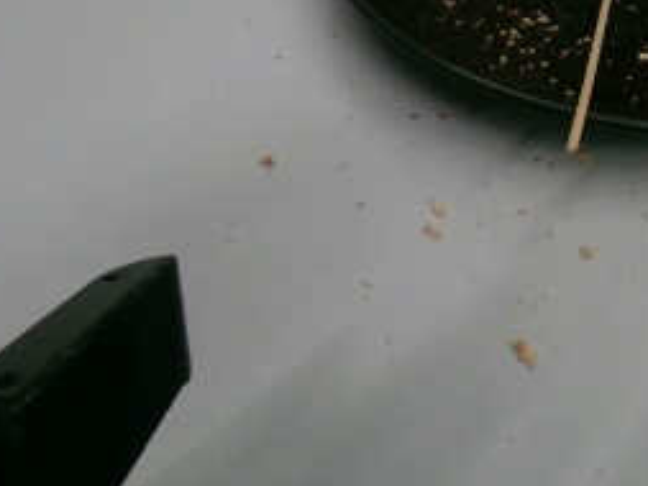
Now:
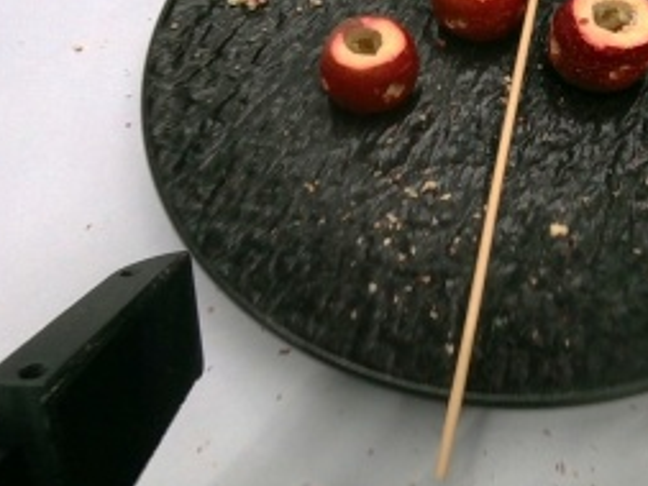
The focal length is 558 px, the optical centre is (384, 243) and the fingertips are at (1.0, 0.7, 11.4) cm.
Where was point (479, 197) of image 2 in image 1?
[580, 32]
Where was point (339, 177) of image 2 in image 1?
[470, 3]
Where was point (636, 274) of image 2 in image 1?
out of view
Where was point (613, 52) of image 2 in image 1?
out of view
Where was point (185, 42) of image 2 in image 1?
out of view
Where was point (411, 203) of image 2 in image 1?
[527, 27]
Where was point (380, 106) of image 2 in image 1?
out of view
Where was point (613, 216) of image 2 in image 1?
out of view
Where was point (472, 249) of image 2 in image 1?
[578, 58]
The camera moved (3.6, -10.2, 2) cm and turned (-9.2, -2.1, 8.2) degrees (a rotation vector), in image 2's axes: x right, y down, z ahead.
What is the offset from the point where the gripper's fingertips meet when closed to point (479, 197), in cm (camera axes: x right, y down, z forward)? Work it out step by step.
In image 1: (580, 32)
Lens distortion: small
With the camera's turn undone = (580, 32) rotated by (9.2, 2.1, -8.2) degrees = (579, -113)
Parallax in y = -113 - 197 = -310 px
Pixels from centre = -113 - 243 = -356 px
Depth = (focal length × move down - pixels from centre × move ahead) / parallax = (558 × (-10.2) - (-356) × 2) / (-310) = (-5691.6 - (-712)) / (-310) = -4979.6 / (-310) = 16.1 cm
Right of the camera = (x - centre x) × depth / focal length = (479 - 384) × 16.1 / 558 = 2.7 cm
Down from the camera = (y - centre y) × depth / focal length = (197 - 243) × 16.1 / 558 = -1.3 cm
From the fingertips = (right, down, depth) - fingertips = (2.7, -1.3, 16.1) - (1.0, 0.7, 11.4) = (1.7, -2.0, 4.7) cm
Between the fingers? no
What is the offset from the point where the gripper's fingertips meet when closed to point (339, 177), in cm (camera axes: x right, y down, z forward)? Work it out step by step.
In image 1: (470, 3)
Lens distortion: small
With the camera's turn undone = (470, 3) rotated by (9.2, 2.1, -8.2) degrees = (454, -126)
Parallax in y = -126 - 177 = -303 px
Pixels from centre = -126 - 243 = -369 px
Depth = (focal length × move down - pixels from centre × move ahead) / parallax = (558 × (-10.2) - (-369) × 2) / (-303) = (-5691.6 - (-738)) / (-303) = -4953.6 / (-303) = 16.3 cm
Right of the camera = (x - centre x) × depth / focal length = (339 - 384) × 16.3 / 558 = -1.3 cm
Down from the camera = (y - centre y) × depth / focal length = (177 - 243) × 16.3 / 558 = -1.9 cm
From the fingertips = (right, down, depth) - fingertips = (-1.3, -1.9, 16.3) - (1.0, 0.7, 11.4) = (-2.3, -2.6, 4.9) cm
Between the fingers? no
